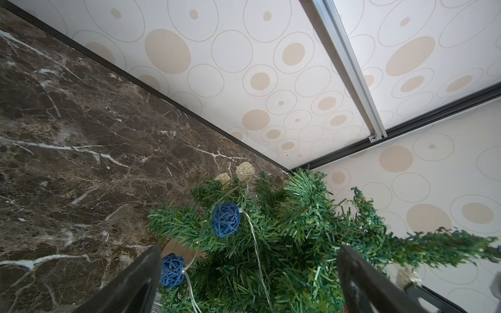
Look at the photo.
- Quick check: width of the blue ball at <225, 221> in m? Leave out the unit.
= 0.027
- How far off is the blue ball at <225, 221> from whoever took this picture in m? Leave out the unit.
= 0.160
